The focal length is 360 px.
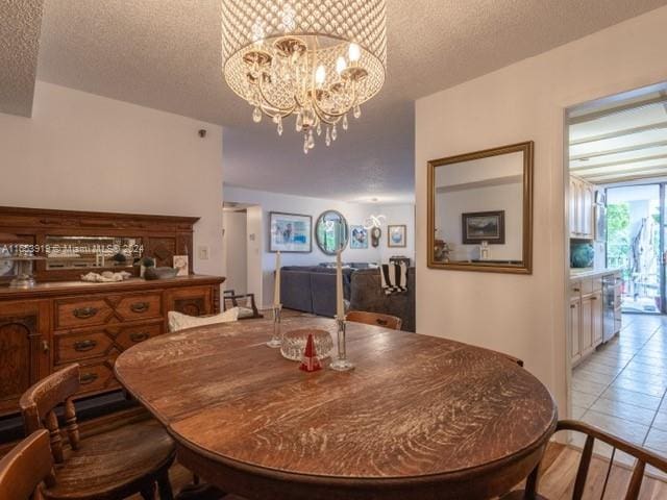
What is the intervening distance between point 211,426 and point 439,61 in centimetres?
241

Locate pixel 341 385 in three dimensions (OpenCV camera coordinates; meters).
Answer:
(0.02, 0.42, 1.10)

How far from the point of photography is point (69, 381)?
4.00ft

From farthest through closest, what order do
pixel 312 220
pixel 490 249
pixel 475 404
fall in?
pixel 312 220
pixel 490 249
pixel 475 404

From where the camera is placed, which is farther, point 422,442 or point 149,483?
point 149,483

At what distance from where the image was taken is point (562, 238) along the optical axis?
216 centimetres

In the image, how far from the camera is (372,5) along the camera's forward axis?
1418mm

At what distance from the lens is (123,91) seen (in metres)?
2.72

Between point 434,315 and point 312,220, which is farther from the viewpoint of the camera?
point 312,220

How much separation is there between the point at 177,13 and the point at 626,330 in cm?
628

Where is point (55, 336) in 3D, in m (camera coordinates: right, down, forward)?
(-1.65, 0.52, 2.12)

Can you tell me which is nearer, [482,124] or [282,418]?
[282,418]

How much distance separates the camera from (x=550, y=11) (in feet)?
6.03

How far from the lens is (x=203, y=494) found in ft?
4.53

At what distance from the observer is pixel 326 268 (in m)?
6.87

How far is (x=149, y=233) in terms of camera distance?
3.01 meters

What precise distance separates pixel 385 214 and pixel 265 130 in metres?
6.82

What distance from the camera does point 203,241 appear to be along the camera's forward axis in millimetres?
3420

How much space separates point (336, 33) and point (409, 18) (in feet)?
2.57

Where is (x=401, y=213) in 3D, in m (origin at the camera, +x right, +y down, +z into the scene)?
(1.91, -1.03, 9.96)

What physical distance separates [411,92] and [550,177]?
1.21m

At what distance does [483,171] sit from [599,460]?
1.87 meters

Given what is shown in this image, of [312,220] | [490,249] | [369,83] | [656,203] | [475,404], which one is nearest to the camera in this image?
[475,404]
